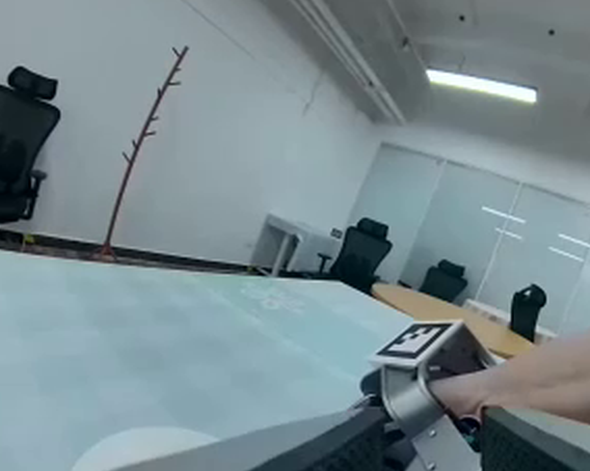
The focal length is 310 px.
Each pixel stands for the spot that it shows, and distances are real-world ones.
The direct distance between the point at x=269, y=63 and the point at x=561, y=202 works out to 11.9 feet.
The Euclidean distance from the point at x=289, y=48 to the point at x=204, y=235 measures 6.8 feet.
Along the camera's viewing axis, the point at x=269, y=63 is 10.3 feet out.
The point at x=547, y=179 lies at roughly 9.6 feet from the camera.
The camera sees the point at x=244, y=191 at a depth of 11.5 feet.
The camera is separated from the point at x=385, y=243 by 10.0 feet.
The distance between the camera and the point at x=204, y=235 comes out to 11.0 feet.
